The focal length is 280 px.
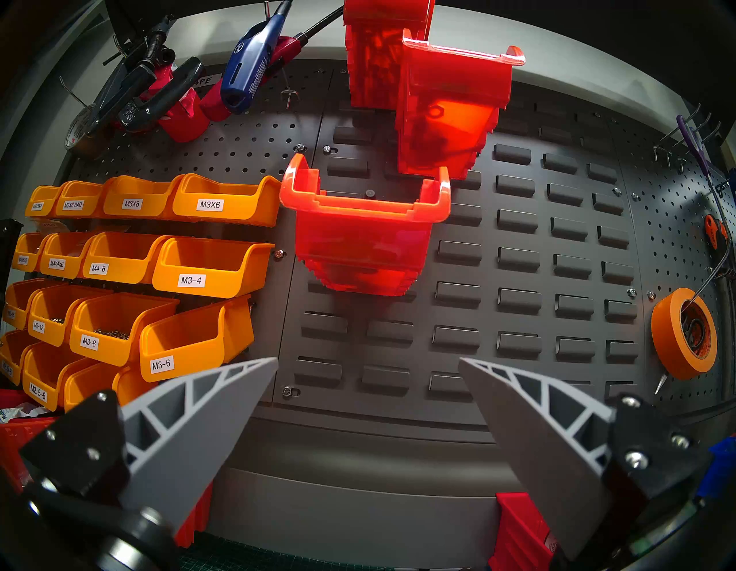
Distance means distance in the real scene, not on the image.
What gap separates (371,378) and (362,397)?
2.2 centimetres

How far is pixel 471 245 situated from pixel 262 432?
0.319 meters

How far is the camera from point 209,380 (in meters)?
0.080

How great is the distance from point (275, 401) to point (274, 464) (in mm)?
67

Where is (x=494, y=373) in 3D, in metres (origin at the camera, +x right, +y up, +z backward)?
(0.042, -0.028, -0.089)

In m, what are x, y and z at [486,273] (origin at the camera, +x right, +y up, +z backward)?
(0.140, 0.016, -0.322)

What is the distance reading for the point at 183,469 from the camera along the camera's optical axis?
61 mm

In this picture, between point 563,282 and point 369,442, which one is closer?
point 369,442

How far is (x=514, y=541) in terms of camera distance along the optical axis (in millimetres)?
196

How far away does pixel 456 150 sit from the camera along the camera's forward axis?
0.916 feet

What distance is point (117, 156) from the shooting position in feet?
1.223

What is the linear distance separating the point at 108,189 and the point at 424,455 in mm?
463

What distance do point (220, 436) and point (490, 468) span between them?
308 millimetres

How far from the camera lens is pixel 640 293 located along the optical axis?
315 millimetres

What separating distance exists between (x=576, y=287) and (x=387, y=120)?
1.074ft

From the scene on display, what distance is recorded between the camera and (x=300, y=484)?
0.250m

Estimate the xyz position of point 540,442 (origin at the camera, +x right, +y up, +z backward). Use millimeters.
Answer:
(46, -41, -67)

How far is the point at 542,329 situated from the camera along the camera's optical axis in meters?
0.307

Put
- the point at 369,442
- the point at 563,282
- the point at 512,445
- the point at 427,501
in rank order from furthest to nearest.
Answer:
the point at 563,282, the point at 369,442, the point at 427,501, the point at 512,445

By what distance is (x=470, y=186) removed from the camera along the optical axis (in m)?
0.345

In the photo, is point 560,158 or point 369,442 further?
point 560,158

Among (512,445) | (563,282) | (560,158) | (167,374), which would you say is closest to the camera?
(512,445)

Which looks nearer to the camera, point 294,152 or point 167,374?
point 167,374
